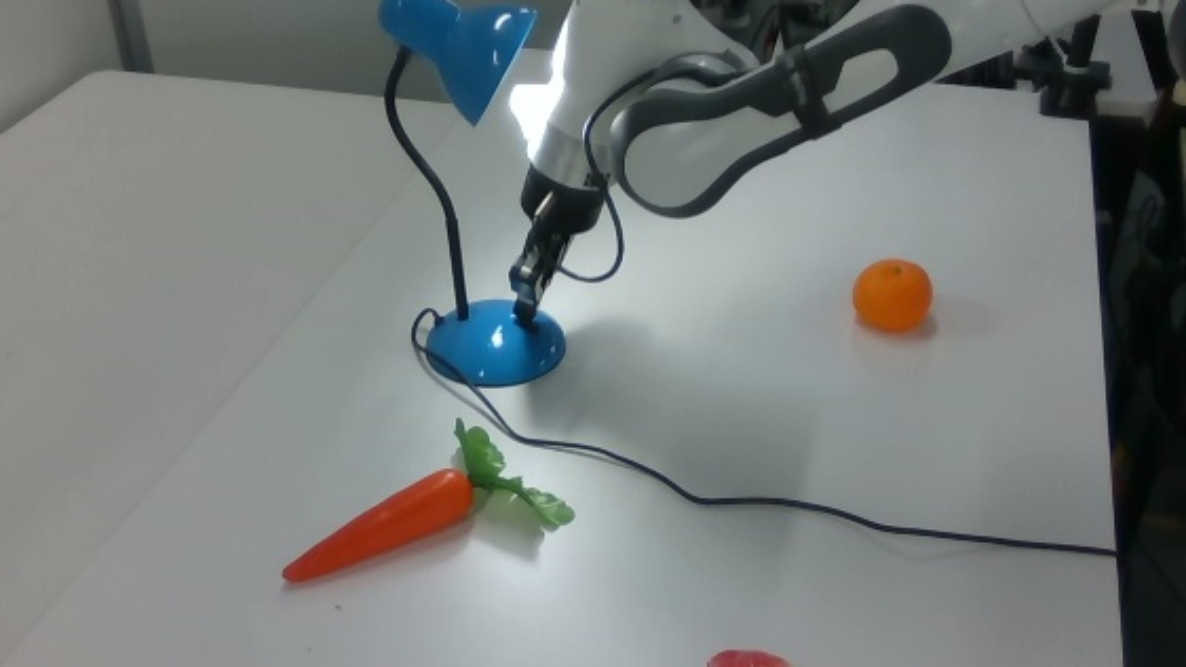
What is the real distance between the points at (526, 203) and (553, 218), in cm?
3.0
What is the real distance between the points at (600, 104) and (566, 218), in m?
0.120
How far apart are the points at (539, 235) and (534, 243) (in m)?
0.011
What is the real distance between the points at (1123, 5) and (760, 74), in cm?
24.7
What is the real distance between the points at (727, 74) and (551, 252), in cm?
24.6
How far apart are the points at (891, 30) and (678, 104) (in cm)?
15.6
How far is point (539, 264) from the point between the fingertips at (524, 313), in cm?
9.2
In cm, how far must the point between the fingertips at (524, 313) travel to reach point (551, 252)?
10.2
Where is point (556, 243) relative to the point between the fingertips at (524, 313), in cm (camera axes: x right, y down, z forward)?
2.8, -5.8, -8.5
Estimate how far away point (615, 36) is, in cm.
100.3
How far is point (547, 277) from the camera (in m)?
1.197
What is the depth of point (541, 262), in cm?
116.6
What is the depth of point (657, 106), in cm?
95.3
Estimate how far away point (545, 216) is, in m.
1.131
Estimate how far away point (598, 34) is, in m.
1.006
